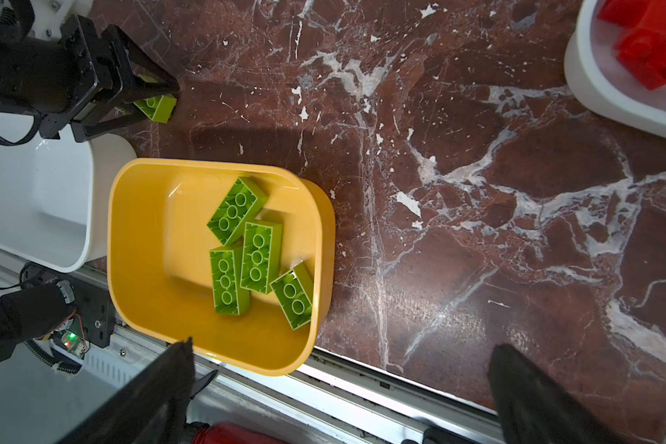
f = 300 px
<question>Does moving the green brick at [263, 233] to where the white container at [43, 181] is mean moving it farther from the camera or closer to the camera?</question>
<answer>farther</answer>
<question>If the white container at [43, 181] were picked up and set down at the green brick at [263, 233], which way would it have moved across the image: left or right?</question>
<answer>right</answer>
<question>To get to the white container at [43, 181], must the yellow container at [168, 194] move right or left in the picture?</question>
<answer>left</answer>
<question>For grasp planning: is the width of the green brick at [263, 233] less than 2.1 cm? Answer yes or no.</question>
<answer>No</answer>
